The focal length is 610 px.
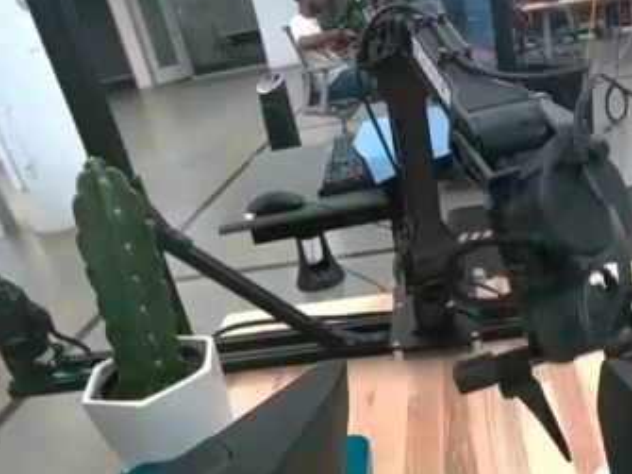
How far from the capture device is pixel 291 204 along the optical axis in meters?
1.359

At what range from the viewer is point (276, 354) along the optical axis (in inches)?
35.57

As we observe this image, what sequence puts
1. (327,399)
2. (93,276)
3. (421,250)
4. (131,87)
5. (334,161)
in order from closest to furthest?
(327,399) < (93,276) < (421,250) < (334,161) < (131,87)

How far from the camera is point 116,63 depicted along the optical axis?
6052 millimetres

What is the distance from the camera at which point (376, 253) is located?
3360 millimetres

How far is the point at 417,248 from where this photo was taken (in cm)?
76.0

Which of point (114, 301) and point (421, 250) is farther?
point (421, 250)

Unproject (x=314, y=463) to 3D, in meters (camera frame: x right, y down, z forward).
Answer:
(0.000, 0.030, 0.081)

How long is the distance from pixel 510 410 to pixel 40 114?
4511mm

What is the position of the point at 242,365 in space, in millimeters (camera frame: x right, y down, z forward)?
(-103, 189, 911)

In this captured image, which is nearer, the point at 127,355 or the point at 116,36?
the point at 127,355

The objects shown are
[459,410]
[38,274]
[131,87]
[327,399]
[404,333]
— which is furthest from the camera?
[131,87]

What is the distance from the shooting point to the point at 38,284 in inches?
161.01

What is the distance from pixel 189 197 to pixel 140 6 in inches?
97.73

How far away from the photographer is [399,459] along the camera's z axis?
2.130 feet

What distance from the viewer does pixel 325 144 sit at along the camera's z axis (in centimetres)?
183.0

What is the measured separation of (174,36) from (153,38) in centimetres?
18.9

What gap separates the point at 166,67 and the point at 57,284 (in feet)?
9.085

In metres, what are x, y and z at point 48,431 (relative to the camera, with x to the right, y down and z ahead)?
(-1.101, 0.817, 2.691)

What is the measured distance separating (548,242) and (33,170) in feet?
15.614

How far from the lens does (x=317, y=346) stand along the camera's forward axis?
89.0 centimetres

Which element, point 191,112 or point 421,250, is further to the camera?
point 191,112

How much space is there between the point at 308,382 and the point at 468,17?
48.96 inches
